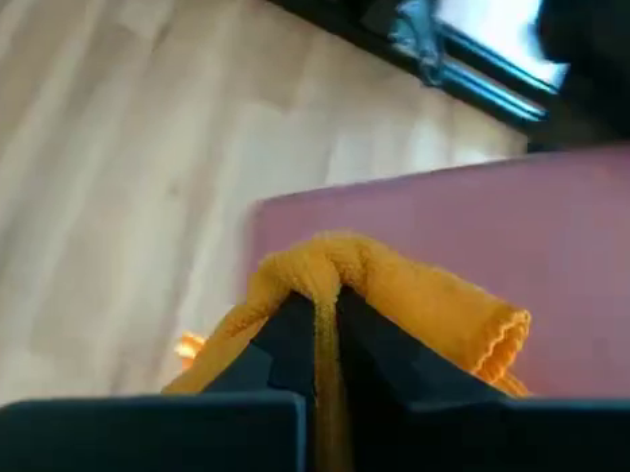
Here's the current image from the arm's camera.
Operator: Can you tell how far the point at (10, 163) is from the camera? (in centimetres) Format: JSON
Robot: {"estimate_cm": 27.7}
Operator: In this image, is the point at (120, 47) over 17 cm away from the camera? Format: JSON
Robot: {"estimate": true}
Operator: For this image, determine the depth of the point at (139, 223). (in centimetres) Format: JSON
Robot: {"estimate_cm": 30.4}
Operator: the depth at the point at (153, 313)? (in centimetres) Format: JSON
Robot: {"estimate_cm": 29.1}
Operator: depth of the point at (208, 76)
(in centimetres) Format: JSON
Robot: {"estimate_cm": 36.0}
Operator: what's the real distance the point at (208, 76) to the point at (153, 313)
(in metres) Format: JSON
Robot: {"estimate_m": 0.199}
